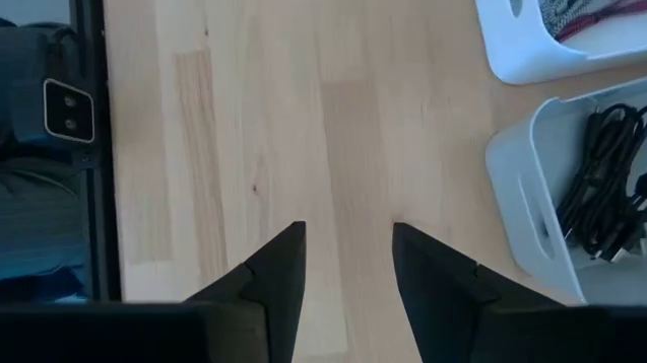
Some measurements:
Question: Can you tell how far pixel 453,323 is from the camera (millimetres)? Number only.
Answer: 69

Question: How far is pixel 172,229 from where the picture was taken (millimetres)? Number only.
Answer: 280

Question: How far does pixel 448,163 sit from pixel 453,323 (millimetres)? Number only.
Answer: 225

